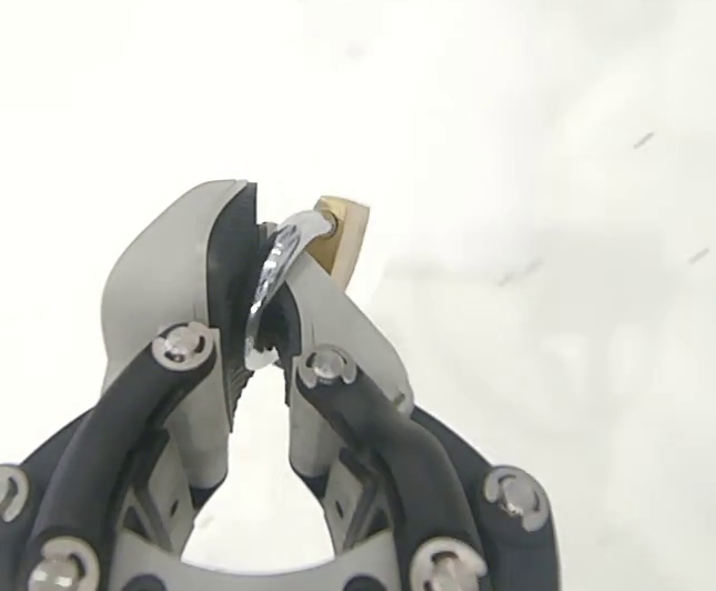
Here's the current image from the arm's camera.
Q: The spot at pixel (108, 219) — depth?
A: 26.5 cm
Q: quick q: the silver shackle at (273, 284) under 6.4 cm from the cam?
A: no
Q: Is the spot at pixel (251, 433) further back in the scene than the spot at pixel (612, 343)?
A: yes
